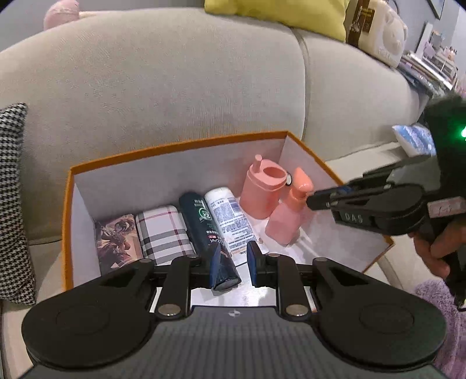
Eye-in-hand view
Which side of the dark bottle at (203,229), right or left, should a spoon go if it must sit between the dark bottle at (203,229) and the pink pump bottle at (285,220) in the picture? right
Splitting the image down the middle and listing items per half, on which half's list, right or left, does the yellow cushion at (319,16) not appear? left
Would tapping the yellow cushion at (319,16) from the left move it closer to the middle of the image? no
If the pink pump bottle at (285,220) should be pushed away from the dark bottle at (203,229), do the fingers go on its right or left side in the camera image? left
